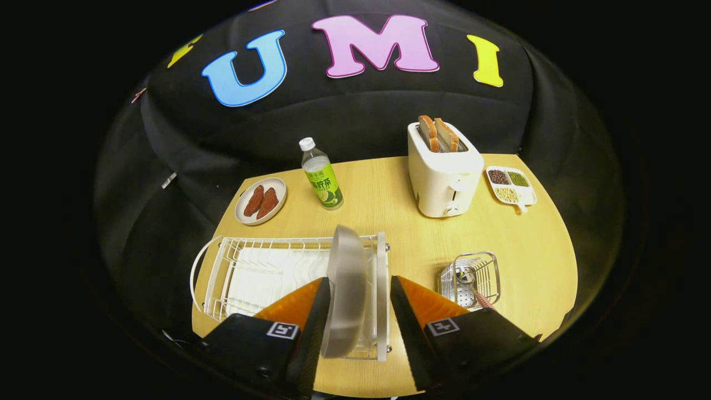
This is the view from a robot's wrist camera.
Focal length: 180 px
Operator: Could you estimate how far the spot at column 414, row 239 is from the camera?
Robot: 14.5 inches, roughly.
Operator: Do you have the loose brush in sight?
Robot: No.
